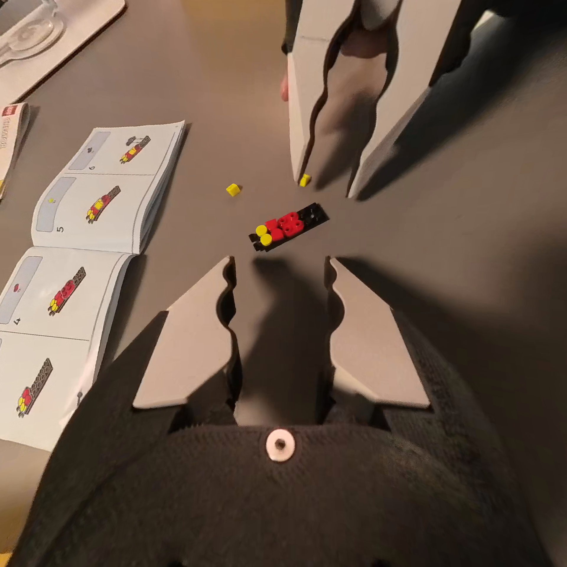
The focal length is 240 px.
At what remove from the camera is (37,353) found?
0.160m

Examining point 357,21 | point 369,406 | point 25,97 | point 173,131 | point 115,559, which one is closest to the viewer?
point 115,559

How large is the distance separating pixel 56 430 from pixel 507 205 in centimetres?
31.6

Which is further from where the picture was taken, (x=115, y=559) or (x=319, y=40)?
(x=319, y=40)

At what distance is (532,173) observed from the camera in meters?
0.157

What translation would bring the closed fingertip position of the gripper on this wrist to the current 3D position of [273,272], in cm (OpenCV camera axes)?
(-0.7, 0.8, 1.0)

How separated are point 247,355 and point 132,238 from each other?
4.99 inches

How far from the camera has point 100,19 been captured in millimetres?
312

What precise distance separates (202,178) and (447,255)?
192 millimetres

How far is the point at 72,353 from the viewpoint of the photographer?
15.6 centimetres

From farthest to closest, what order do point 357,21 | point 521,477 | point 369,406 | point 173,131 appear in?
point 173,131 → point 357,21 → point 521,477 → point 369,406

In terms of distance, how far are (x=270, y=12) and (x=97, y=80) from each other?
0.211m

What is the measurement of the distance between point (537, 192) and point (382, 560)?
8.37 inches

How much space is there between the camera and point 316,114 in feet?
0.469

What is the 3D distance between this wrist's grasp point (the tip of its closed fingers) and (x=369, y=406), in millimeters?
103

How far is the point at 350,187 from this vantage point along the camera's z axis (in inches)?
6.01

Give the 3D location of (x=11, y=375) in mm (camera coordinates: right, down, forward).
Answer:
(-183, 62, 160)

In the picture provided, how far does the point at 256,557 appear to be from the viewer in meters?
0.037

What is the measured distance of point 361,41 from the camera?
0.519 feet

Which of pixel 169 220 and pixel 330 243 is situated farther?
pixel 169 220

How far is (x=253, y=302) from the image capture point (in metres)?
0.157

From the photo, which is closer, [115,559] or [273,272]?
[115,559]

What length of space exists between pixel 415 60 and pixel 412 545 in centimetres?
17.8

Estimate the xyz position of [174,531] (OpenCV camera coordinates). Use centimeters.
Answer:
(-1.8, 4.1, 3.9)

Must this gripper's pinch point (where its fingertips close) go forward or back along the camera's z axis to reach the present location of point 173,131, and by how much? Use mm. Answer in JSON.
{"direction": "forward", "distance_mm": 66}

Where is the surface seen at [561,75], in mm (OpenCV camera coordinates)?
(208, -156, 178)

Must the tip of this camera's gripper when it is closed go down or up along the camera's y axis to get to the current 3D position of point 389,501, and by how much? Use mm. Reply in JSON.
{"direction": "down", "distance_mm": 54}
